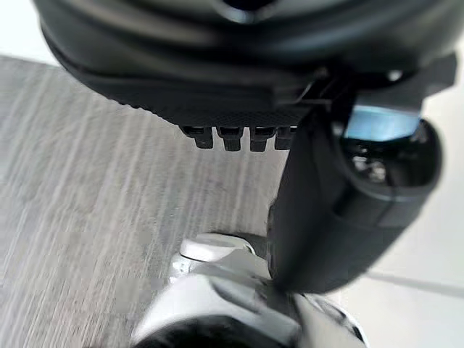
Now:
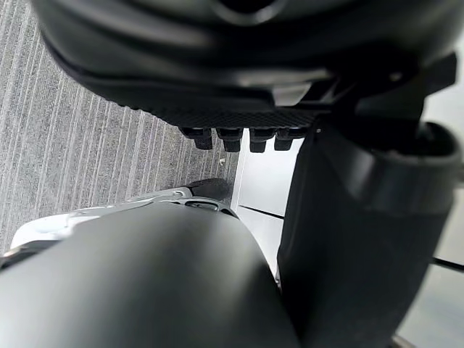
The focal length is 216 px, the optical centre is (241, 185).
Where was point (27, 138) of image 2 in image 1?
[147, 198]
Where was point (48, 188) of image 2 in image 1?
[160, 244]
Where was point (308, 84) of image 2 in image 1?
on the gripper
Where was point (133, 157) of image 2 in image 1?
[234, 217]
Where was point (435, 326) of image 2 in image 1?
out of view
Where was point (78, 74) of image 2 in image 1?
on the gripper
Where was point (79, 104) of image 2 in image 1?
[192, 169]
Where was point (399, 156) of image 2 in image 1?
on the gripper
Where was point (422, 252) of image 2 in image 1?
on the gripper
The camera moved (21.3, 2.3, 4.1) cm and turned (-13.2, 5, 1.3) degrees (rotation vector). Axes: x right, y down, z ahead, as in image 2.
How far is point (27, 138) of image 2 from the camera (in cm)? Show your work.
Match in image 1: (147, 198)
Lens distortion: small
With the camera's turn undone = (147, 198) rotated by (13.2, -5, -1.3) degrees = (122, 150)
Disparity in x = 122 - 27 = 95 px
Pixels from centre = 122 - 241 = -119 px
Depth = (focal length * move right - pixels from centre * move ahead) / disparity = (216 * 21.3 - (-119) * 4.1) / 95 = (4600.8 - (-487.9)) / 95 = 5088.7 / 95 = 53.6 cm
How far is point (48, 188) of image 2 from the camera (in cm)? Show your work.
Match in image 1: (160, 244)
Lens distortion: small
With the camera's turn undone = (160, 244) rotated by (13.2, -5, -1.3) degrees = (142, 196)
Disparity in x = 142 - 48 = 94 px
Pixels from centre = 142 - 241 = -99 px
Depth = (focal length * move right - pixels from centre * move ahead) / disparity = (216 * 21.3 - (-99) * 4.1) / 94 = (4600.8 - (-405.9)) / 94 = 5006.7 / 94 = 53.3 cm
